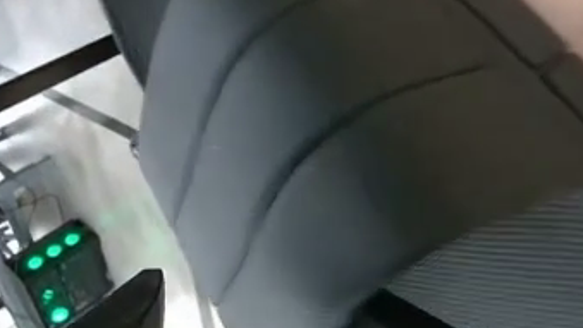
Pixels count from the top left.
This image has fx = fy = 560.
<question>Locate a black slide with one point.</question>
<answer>(332, 90)</answer>
